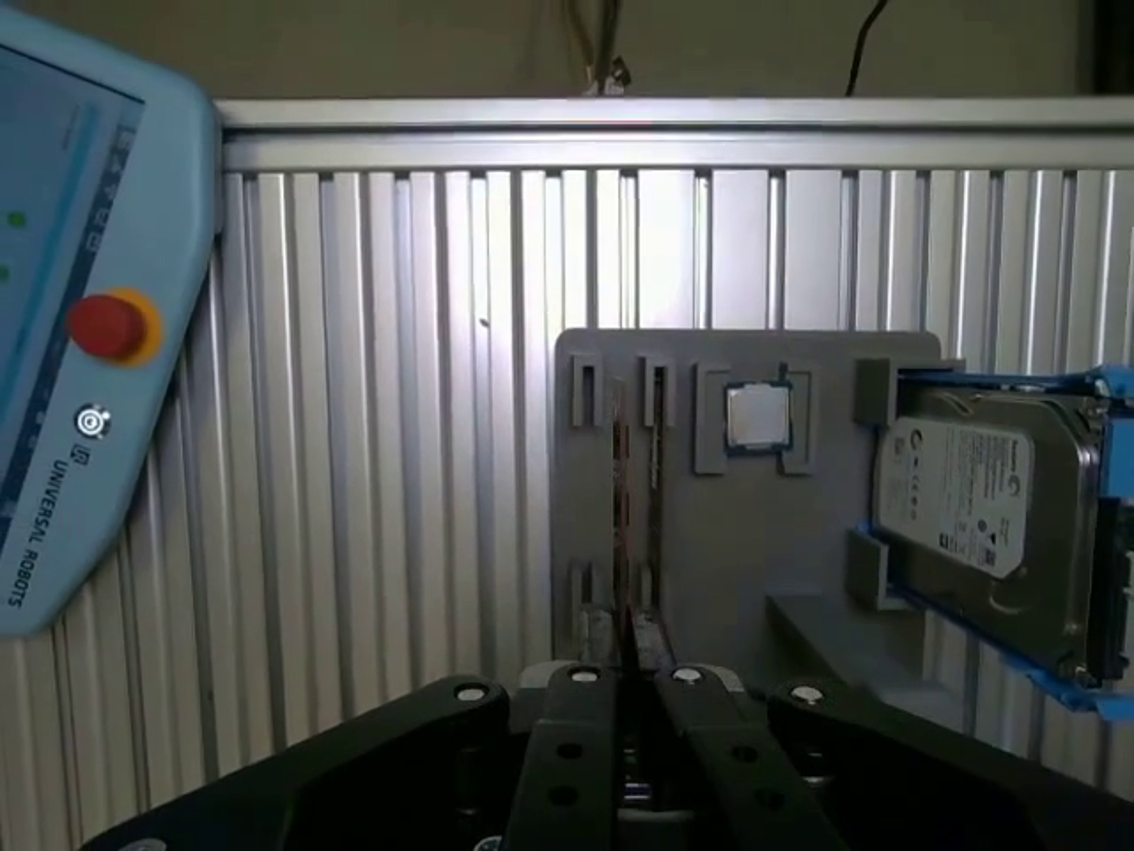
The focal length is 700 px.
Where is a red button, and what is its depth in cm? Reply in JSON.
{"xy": [103, 323], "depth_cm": 31.9}
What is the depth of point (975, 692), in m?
0.40
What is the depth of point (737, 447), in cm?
36.3
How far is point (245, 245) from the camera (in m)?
0.37
